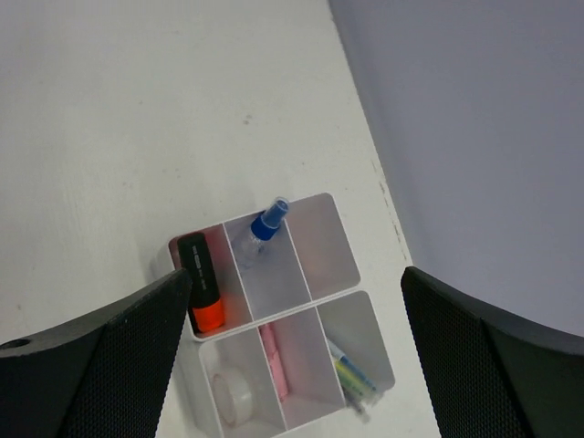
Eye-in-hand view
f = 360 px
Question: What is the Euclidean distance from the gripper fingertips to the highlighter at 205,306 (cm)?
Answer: 20.2 centimetres

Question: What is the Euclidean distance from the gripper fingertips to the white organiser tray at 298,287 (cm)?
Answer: 18.9 centimetres

